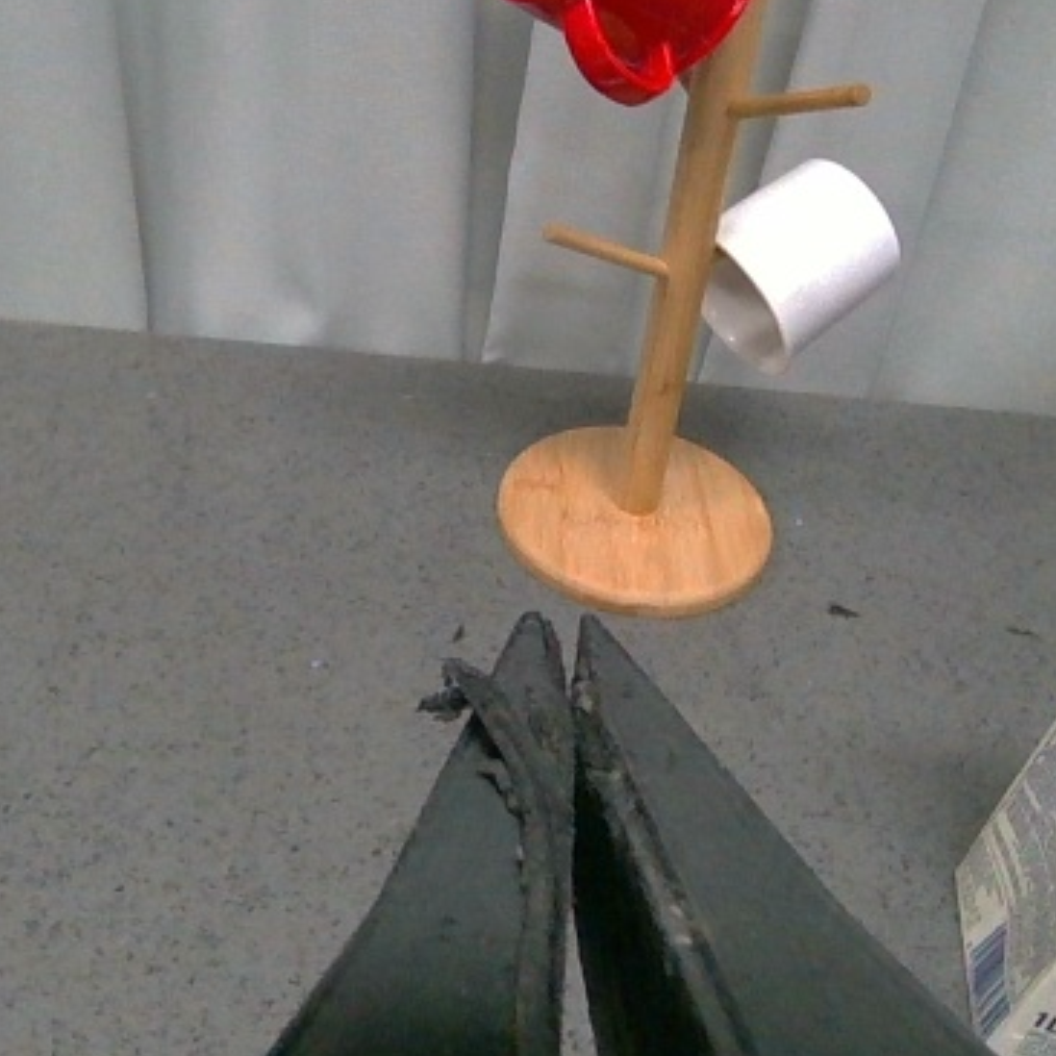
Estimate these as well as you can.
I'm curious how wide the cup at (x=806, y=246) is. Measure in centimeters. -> 6.3 cm
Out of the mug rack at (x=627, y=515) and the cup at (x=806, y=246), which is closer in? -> the cup
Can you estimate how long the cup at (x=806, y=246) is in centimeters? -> 9.3 cm
